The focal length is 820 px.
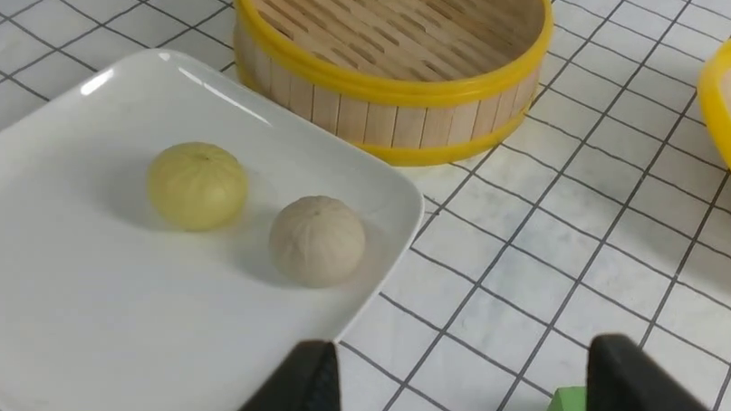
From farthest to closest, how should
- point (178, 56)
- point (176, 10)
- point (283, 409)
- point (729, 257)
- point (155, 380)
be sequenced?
1. point (176, 10)
2. point (178, 56)
3. point (729, 257)
4. point (155, 380)
5. point (283, 409)

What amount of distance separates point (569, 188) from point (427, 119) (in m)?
0.109

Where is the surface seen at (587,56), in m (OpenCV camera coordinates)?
(0.177, -0.119, 0.643)

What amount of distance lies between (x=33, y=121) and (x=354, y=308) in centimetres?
23.5

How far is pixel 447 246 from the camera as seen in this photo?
49.5 cm

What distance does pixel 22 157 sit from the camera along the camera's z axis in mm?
509

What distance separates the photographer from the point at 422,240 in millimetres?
498

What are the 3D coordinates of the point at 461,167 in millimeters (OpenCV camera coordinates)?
(64, -26, 544)

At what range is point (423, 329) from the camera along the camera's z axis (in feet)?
1.486

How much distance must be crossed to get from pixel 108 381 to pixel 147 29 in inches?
11.83

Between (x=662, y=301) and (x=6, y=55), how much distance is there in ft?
1.531

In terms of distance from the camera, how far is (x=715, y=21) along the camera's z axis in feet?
2.278

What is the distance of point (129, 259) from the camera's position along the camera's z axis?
1.536 feet

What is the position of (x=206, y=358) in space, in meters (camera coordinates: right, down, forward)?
(-0.080, 0.078, 0.429)

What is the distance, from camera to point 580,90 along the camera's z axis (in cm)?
61.2

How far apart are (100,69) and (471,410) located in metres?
0.352

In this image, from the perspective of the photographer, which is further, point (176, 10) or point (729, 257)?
point (176, 10)

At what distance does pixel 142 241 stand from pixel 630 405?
0.415 metres

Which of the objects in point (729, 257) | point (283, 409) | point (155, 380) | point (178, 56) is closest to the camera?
point (283, 409)

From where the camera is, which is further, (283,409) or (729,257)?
(729,257)

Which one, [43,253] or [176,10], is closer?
[43,253]

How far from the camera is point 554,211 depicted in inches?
20.56

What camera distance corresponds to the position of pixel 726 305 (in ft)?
1.565
